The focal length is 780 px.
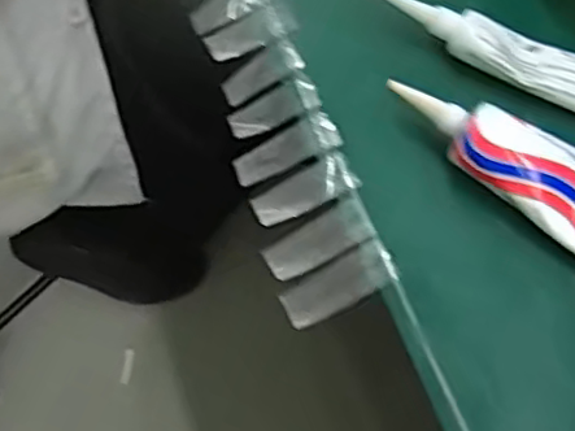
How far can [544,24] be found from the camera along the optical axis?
0.414 meters

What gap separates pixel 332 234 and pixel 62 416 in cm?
90.1

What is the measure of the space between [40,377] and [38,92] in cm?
58.8

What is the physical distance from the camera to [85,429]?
3.752ft

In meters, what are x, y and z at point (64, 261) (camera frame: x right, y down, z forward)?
(-0.273, 0.054, 1.011)

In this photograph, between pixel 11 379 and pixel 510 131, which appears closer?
pixel 510 131

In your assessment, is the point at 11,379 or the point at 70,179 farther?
the point at 11,379

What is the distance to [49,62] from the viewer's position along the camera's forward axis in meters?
0.687

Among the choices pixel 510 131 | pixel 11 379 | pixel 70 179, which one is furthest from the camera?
pixel 11 379

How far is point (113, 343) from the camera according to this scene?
3.787 ft

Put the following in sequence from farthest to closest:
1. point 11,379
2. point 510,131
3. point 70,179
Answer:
point 11,379 → point 70,179 → point 510,131

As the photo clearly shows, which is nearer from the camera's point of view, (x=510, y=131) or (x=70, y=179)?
(x=510, y=131)

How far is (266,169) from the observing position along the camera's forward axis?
1.251 ft

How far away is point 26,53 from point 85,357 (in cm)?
58.0

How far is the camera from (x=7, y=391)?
1.157 m

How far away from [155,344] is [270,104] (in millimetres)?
814

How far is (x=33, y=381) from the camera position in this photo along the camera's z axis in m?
1.157

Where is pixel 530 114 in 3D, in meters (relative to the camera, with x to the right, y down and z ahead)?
(0.124, -0.051, 0.388)

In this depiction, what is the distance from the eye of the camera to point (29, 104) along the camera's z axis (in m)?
0.686

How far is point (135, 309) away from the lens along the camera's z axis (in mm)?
1162

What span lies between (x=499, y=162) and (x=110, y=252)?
730 millimetres

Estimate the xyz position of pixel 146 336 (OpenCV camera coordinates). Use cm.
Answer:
(-19.7, 16.9, 116.0)

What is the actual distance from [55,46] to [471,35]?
1.398ft
